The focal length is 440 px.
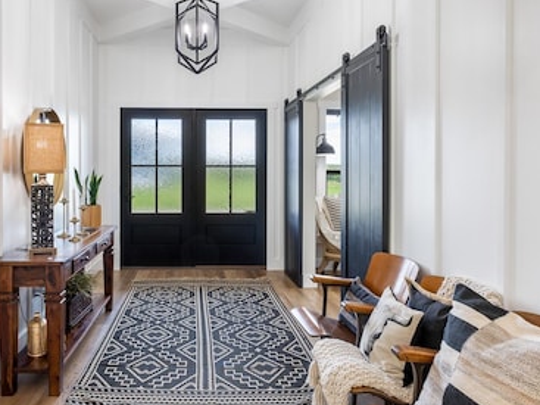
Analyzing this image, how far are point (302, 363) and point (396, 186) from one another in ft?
4.27

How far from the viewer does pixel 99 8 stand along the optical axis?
14.7ft

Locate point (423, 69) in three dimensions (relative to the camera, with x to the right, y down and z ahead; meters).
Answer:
(0.77, -0.69, 2.41)

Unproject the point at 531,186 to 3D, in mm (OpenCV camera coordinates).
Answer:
(904, -62, 1733)

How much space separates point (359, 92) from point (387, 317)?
5.42 feet

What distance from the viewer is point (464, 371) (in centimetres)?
150

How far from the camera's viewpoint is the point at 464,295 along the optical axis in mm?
1726

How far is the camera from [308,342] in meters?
3.36

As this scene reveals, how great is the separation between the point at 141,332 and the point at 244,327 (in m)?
0.83

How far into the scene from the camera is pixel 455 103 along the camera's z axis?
7.05 ft

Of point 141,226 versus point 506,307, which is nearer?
point 506,307

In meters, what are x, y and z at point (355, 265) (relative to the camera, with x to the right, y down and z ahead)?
(0.58, 0.44, 3.29)

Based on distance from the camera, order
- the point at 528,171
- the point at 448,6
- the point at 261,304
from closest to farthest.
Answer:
the point at 528,171, the point at 448,6, the point at 261,304

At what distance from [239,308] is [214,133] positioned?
243cm

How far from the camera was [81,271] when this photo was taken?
3.14 metres

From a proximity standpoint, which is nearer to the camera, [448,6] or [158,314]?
[448,6]

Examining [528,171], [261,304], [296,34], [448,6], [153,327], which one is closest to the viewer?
[528,171]

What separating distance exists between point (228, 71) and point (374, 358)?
4287mm

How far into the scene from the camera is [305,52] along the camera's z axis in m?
4.73

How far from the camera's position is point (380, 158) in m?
2.83

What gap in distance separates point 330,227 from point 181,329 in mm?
2790

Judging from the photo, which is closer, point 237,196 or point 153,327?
point 153,327

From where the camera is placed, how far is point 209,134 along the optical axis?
5.58 m
